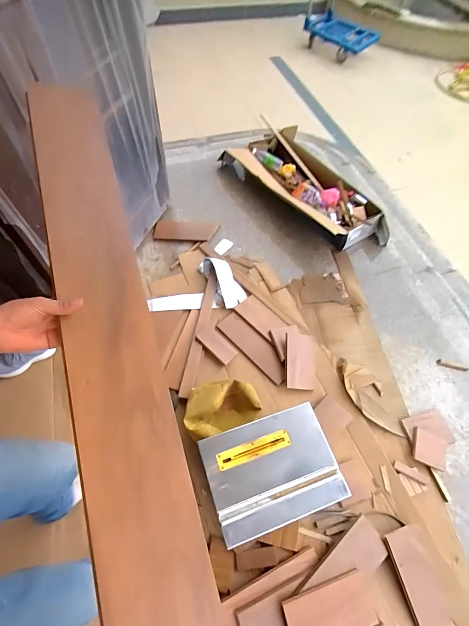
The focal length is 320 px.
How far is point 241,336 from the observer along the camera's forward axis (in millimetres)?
1430

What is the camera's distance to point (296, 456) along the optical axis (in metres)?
0.989

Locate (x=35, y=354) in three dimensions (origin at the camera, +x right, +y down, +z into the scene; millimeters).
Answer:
(-759, 159, 1236)

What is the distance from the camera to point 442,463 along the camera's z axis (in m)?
1.203

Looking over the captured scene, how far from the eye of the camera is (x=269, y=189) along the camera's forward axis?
1.732 meters

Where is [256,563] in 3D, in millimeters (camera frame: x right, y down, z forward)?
(69, 805, 1039)

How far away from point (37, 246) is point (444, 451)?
1.613 meters

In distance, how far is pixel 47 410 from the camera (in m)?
1.341

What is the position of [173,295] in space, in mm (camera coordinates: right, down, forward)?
(-293, -85, 1542)

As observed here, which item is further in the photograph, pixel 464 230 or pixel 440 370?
pixel 464 230

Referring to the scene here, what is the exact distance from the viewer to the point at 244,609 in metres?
0.960

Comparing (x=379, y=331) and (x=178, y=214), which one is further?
(x=178, y=214)

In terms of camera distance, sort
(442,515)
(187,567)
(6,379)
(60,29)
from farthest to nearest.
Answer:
(6,379) > (442,515) > (60,29) > (187,567)

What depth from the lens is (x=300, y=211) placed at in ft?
5.560

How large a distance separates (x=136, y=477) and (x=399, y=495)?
3.619 ft

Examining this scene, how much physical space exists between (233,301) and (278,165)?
88.7 cm

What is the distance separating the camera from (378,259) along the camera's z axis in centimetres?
163.4

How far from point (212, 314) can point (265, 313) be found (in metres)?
0.246

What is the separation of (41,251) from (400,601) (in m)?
1.584

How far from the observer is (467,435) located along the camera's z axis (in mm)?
1260

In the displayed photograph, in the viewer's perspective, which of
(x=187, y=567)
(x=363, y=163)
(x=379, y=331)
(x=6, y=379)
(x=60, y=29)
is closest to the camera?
(x=187, y=567)

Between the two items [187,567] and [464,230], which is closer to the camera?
[187,567]

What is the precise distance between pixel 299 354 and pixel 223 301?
432mm
